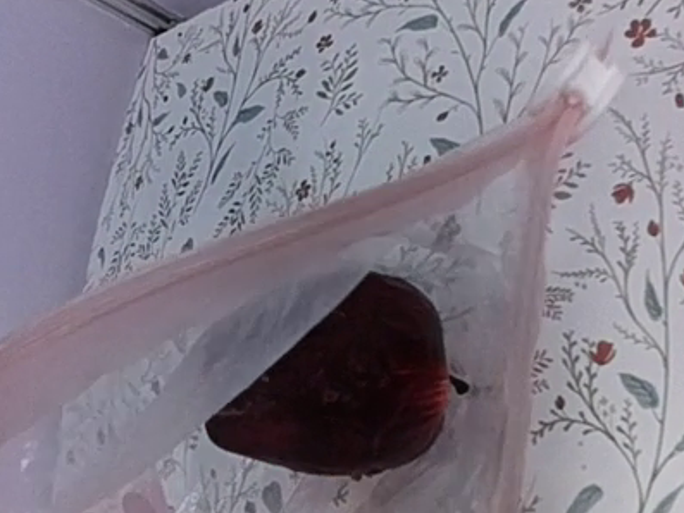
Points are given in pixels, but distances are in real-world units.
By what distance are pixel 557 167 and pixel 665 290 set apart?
0.090 meters

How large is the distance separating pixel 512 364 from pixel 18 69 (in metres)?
0.594

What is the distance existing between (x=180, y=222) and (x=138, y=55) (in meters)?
0.310

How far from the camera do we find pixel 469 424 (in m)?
0.294

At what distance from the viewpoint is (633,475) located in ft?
0.771

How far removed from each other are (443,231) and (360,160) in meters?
0.091

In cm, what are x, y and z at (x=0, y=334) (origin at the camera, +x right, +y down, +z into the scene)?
(-36.5, 8.1, 55.3)

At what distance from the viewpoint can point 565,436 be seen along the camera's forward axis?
0.858 feet

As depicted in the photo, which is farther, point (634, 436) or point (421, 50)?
point (421, 50)

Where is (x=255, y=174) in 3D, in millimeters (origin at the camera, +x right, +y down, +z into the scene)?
(-68, -65, 459)

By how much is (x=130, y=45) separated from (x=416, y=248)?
21.12 inches

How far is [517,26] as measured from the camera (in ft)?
1.107

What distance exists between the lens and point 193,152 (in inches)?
20.80

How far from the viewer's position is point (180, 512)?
42.0 centimetres

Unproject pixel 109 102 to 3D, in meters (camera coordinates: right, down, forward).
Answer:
(-0.282, -0.187, 0.660)

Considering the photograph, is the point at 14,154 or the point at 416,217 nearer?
the point at 416,217

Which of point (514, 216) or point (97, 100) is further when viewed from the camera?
point (97, 100)

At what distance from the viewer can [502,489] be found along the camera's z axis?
273mm

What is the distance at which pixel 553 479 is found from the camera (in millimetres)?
259

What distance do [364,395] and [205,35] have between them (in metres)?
0.491

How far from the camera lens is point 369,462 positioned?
207mm

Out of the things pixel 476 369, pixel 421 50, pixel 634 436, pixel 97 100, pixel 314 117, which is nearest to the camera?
pixel 634 436

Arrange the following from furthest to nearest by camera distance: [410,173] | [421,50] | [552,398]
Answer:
1. [421,50]
2. [410,173]
3. [552,398]
